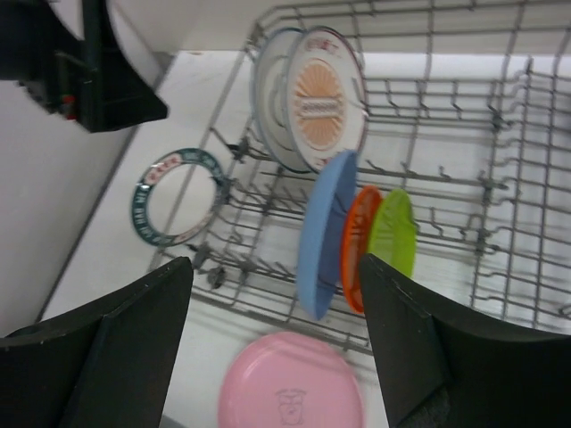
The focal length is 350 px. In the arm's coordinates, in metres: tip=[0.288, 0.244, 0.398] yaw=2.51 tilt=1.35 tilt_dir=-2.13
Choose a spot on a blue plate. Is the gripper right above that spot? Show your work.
Blue plate: pixel (323, 232)
Going straight down, the gripper lands at: (372, 348)
Gap right in the picture ≈ -0.010 m
Gap up in the picture ≈ 0.077 m
Picture right, in the arm's axes = (cos(yaw), sin(yaw)) = (cos(2.51), sin(2.51)) = (-0.807, 0.590)
Picture up, in the arm's axes = (-sin(yaw), cos(yaw)) = (-0.590, -0.807)
Move = gap right × picture right + gap up × picture up = -0.010 × (-0.807, 0.590) + 0.077 × (-0.590, -0.807) = (-0.037, -0.068) m
Goal = tip + move = (0.288, 0.244) + (-0.037, -0.068) = (0.251, 0.176) m
Length of the move = √((-0.037)² + (-0.068)²) = 0.077 m
Lined up (within 0.02 m)? 0.077 ≥ 0.02, so no
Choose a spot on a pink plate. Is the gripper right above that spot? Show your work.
Pink plate: pixel (290, 383)
Going straight down, the gripper lands at: (372, 348)
Gap right in the picture ≈ -0.115 m
Gap up in the picture ≈ -0.042 m
Picture right, in the arm's axes = (cos(yaw), sin(yaw)) = (cos(2.51), sin(2.51)) = (-0.807, 0.590)
Picture up, in the arm's axes = (-sin(yaw), cos(yaw)) = (-0.590, -0.807)
Move = gap right × picture right + gap up × picture up = -0.115 × (-0.807, 0.590) + (-0.042) × (-0.590, -0.807) = (0.118, -0.034) m
Goal = tip + move = (0.288, 0.244) + (0.118, -0.034) = (0.406, 0.210) m
Length of the move = √(0.118² + (-0.034)²) = 0.123 m
Lined up (within 0.02 m)? 0.123 ≥ 0.02, so no
